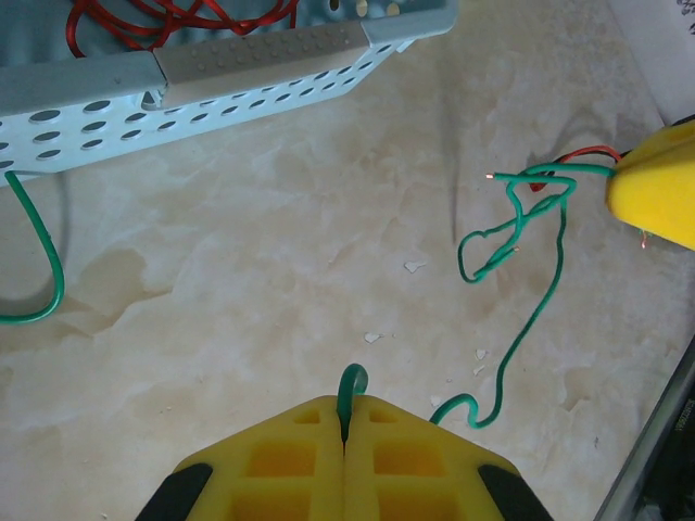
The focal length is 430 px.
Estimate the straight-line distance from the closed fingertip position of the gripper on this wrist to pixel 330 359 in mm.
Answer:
122

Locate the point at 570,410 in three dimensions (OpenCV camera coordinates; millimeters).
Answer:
(163, 104, 299)

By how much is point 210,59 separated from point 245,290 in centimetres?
10.6

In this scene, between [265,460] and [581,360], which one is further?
[581,360]

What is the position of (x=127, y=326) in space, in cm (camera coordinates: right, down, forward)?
(-8.6, 2.5, 17.2)

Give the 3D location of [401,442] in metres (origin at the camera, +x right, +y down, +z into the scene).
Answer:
(0.010, 0.030, 0.071)

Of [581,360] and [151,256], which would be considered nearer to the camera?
[151,256]

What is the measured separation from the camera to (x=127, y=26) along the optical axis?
0.19 metres

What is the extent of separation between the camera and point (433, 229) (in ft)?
0.88

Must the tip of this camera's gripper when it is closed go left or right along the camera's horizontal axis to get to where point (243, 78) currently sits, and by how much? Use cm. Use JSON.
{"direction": "left", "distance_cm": 3.1}

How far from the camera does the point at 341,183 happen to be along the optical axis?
0.790 feet

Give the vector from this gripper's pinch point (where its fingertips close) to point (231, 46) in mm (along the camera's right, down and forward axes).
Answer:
(-33, -99, 33)

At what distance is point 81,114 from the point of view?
0.432ft

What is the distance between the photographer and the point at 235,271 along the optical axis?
19.9 centimetres

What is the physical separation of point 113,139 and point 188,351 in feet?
0.29

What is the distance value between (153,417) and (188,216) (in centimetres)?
8.7

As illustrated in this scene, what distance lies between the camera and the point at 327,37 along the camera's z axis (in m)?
0.15

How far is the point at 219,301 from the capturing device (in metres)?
0.19

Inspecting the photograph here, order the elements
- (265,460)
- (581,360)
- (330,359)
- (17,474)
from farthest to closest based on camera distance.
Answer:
(581,360)
(330,359)
(17,474)
(265,460)

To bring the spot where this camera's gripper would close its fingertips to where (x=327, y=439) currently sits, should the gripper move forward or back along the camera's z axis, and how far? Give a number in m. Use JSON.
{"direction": "back", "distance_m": 0.023}

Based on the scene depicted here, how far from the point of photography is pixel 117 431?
6.42 inches

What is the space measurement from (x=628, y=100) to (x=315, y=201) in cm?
41.9

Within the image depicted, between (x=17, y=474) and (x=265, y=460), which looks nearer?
(x=265, y=460)

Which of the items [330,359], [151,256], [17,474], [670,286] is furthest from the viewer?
[670,286]

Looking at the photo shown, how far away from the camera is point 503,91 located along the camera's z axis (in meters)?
0.34

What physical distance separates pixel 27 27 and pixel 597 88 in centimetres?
46.8

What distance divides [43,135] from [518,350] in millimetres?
279
